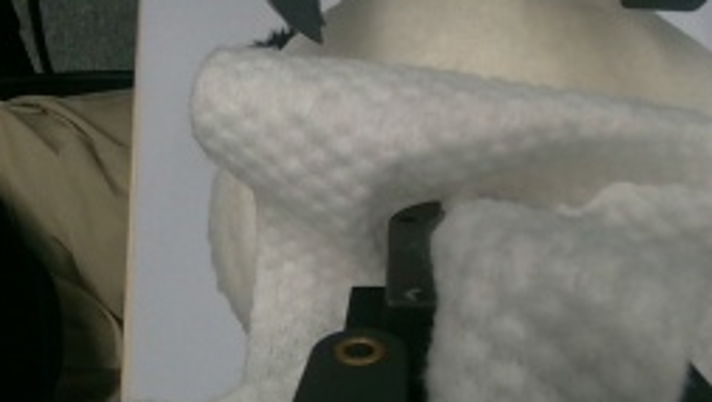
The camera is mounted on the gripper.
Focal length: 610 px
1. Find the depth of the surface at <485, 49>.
10.2cm
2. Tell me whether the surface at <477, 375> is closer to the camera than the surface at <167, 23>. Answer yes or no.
Yes
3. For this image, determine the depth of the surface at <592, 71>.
9.8cm
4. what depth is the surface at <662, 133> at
8.0cm
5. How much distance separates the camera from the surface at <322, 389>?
7.0cm
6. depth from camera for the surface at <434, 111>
8.6cm
